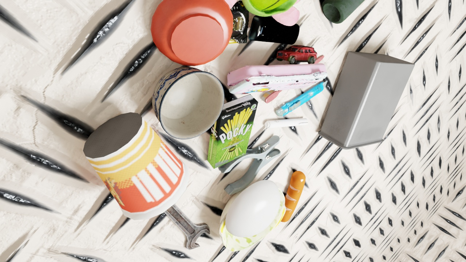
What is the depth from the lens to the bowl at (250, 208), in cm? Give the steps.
Edge pixels: (228, 232), (278, 187)
True span across the view ≈ 14.7 cm
Span in the image = √((278 − 228)² + (232 − 187)²) = 67 px
Focal length ≈ 330 px
Depth = focal length × true span / span in the image = 330 × 14.7 / 67 = 72.4 cm
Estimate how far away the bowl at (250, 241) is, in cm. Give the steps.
Edge pixels: (218, 232), (285, 209)
True span across the view ≈ 17.1 cm
Span in the image = √((285 − 218)² + (232 − 209)²) = 71 px
Depth = focal length × true span / span in the image = 330 × 17.1 / 71 = 79.5 cm
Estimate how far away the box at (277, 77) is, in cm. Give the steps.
Edge pixels: (227, 83), (327, 73)
True span across the view ≈ 18.7 cm
Span in the image = √((327 − 227)² + (83 − 73)²) = 100 px
Depth = focal length × true span / span in the image = 330 × 18.7 / 100 = 61.7 cm
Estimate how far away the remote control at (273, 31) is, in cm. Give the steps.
Edge pixels: (250, 27), (299, 32)
True span across the view ≈ 8.7 cm
Span in the image = √((299 − 250)² + (32 − 27)²) = 49 px
Depth = focal length × true span / span in the image = 330 × 8.7 / 49 = 58.6 cm
